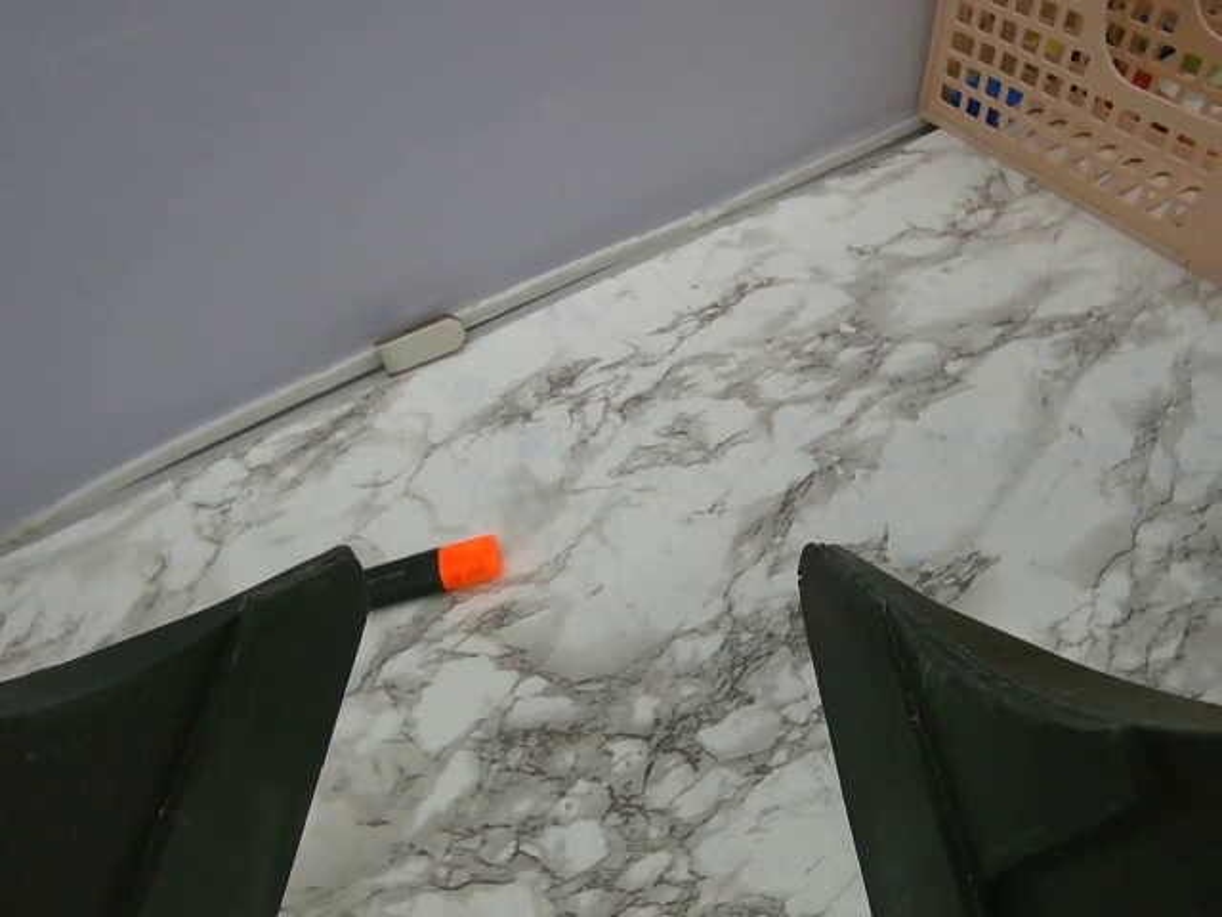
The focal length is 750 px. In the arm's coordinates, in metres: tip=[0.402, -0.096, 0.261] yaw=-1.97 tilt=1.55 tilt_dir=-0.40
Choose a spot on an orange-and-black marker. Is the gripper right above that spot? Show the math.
Orange-and-black marker: pixel (461, 564)
Where the gripper would land: (679, 840)
Error right in the picture ≈ -0.113 m
Error up in the picture ≈ 0.142 m
Picture right, in the arm's axes = (cos(yaw), sin(yaw)) = (cos(-1.97), sin(-1.97)) = (-0.389, -0.921)
Picture up, in the arm's axes = (-sin(yaw), cos(yaw)) = (0.921, -0.389)
Move = error right · picture right + error up · picture up = -0.113 · (-0.389, -0.921) + 0.142 · (0.921, -0.389) = (0.175, 0.049) m
New position = tip + move = (0.402, -0.096) + (0.175, 0.049) = (0.577, -0.047) m
Length of the move = √(0.175² + 0.049²) = 0.182 m
Lined up (within 0.02 m)? 0.182 ≥ 0.02, so no
